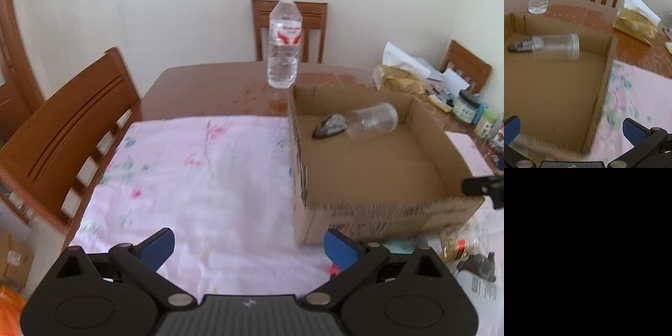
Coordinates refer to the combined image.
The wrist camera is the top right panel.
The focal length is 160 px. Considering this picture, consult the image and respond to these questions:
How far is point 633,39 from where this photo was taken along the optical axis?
1.493 feet

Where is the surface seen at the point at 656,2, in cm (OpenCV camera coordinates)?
(56.0, -63.5, 105.9)

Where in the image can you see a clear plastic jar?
(556, 46)

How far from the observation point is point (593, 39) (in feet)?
1.096

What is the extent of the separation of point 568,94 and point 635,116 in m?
0.136

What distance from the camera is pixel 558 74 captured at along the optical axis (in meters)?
0.307

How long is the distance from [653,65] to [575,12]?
297mm

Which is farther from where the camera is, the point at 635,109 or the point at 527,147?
the point at 635,109

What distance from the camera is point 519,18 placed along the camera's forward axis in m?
0.321

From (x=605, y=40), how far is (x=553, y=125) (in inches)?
8.04

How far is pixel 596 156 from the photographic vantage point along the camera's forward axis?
23.7 cm

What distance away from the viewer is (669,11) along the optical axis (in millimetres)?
1083

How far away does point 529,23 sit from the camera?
0.330 m

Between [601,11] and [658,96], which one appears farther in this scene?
[601,11]

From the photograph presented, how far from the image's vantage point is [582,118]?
0.844 ft

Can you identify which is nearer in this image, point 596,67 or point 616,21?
point 596,67

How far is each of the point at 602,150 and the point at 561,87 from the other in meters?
0.133

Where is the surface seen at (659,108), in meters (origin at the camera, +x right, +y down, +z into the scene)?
(0.155, 0.054, 0.317)
